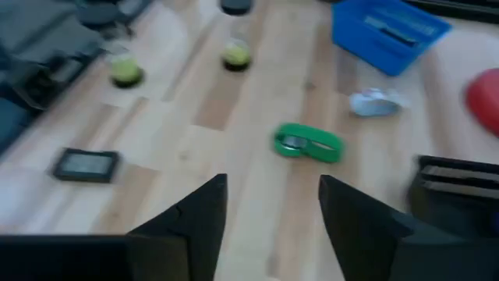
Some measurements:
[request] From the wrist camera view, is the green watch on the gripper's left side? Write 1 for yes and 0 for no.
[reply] 0
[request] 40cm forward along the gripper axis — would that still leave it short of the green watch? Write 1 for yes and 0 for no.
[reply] 0
